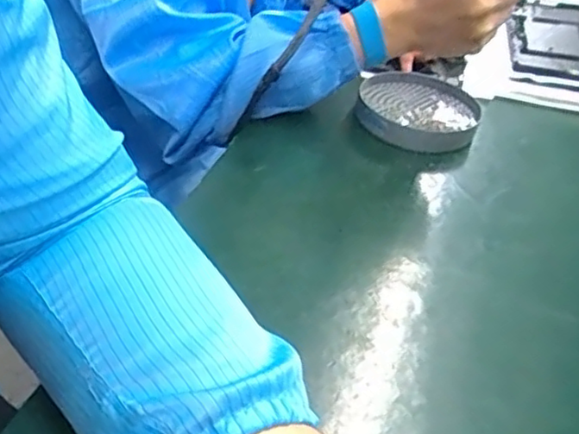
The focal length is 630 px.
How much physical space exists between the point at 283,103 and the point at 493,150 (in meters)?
0.211

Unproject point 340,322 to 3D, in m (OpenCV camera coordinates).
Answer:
(0.032, 0.070, 0.418)

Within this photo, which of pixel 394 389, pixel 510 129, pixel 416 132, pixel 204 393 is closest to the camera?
pixel 204 393

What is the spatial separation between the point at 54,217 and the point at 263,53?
1.021 feet

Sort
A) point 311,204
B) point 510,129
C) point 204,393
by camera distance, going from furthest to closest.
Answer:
point 510,129, point 311,204, point 204,393

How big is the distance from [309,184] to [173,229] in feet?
0.712

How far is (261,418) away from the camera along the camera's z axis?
0.262 m

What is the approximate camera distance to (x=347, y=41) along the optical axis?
56.8cm

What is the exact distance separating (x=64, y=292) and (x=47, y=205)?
44 millimetres

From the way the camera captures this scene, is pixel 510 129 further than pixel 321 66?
Yes

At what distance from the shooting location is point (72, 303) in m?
0.294

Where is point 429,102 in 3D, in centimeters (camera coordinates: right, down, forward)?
(13.3, -11.0, 66.1)

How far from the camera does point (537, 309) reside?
456 mm

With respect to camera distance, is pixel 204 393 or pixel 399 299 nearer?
pixel 204 393

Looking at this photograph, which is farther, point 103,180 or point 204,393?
point 103,180

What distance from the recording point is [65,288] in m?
0.298

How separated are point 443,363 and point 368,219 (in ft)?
0.504

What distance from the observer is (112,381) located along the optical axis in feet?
0.881

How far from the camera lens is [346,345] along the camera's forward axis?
0.403m

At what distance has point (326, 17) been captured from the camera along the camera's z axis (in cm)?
56.9

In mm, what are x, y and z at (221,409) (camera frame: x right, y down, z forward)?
(-28, 80, 254)

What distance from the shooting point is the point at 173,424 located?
0.251 m

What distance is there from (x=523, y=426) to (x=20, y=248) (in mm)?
300
